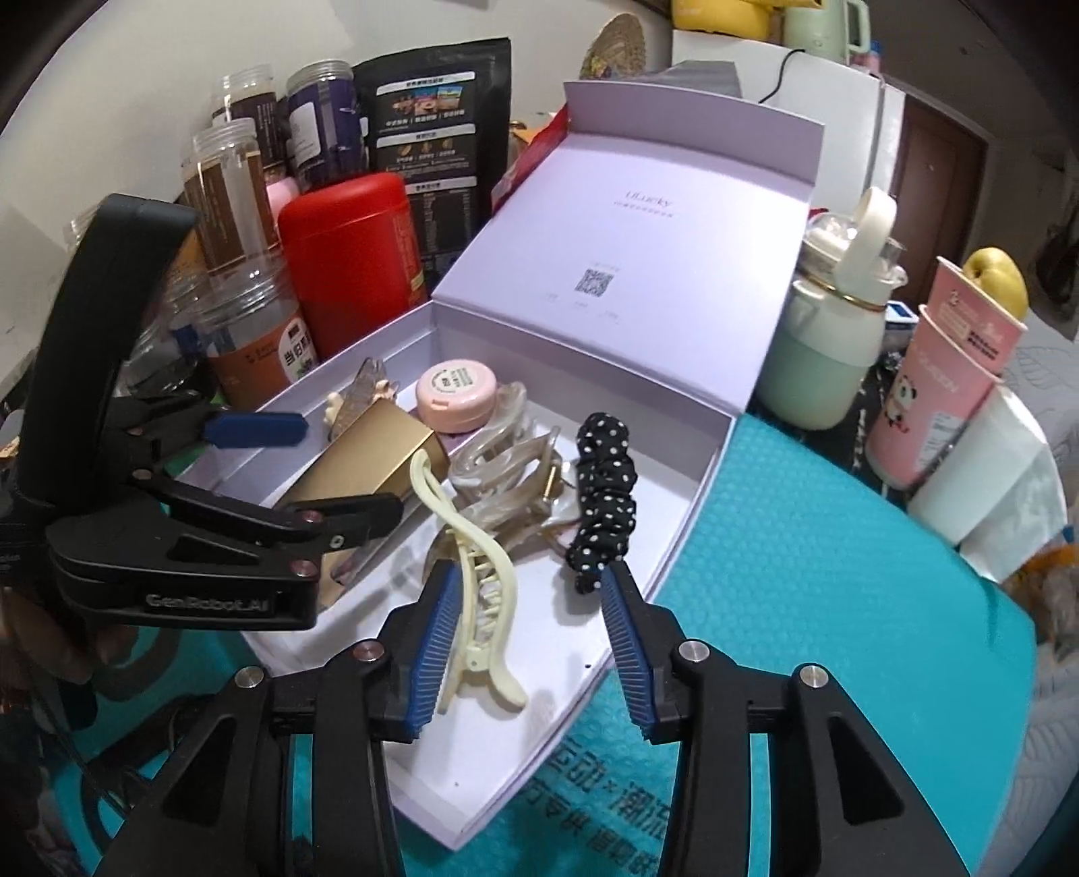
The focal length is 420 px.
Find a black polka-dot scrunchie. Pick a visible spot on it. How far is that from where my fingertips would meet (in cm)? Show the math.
Where the fingertips would meet: pixel (534, 575), depth ≈ 12.9 cm
Black polka-dot scrunchie: pixel (605, 470), depth ≈ 19.6 cm
Ahead = object depth - fingertip depth = 19.6 - 12.9 = 6.7 cm
Right of the fingertips ≈ 3.4 cm
Down from the fingertips ≈ -3.2 cm
Distance = √(ahead² + right² + down²) = √(6.7² + 3.4² + (-3.2)²) = 8.2 cm
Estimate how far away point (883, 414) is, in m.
0.24
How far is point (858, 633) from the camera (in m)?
0.16
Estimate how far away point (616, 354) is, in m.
0.22
